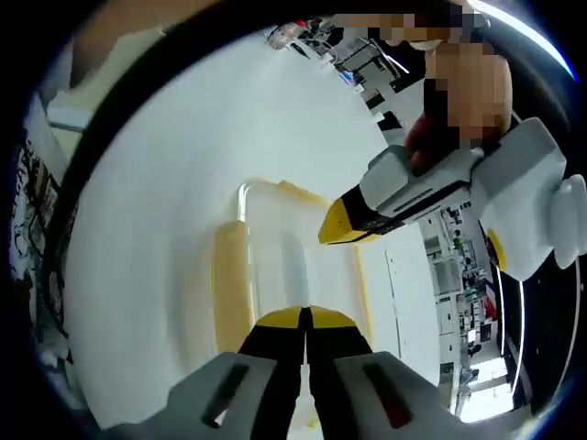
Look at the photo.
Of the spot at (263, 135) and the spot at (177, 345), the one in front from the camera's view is the spot at (177, 345).
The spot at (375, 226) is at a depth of 12.6 cm.
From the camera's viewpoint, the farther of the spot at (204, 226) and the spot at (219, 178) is the spot at (219, 178).
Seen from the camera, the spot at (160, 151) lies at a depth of 15.5 cm.
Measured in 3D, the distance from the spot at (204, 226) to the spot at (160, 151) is 10.1 cm.
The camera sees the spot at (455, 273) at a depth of 150.7 cm.
